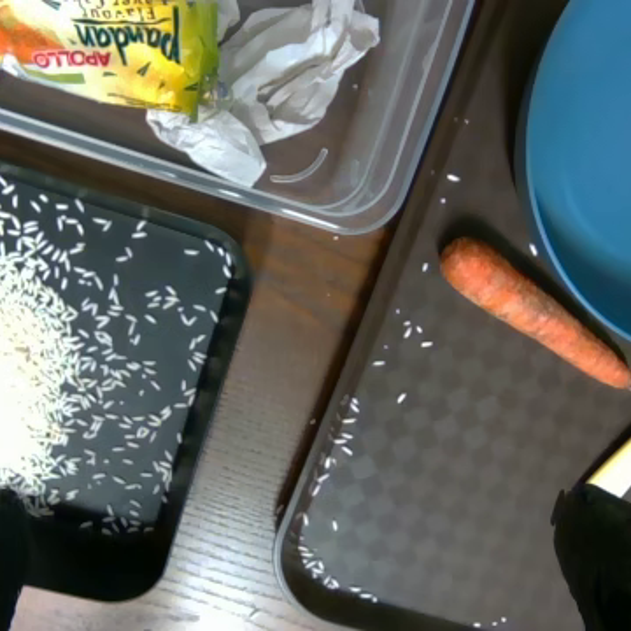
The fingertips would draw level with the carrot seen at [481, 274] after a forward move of 7 in.
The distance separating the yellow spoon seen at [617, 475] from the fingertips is 12 in.
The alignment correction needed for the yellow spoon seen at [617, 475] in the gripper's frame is 7 in right and 6 in down.
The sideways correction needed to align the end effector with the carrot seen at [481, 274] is 4 in right.
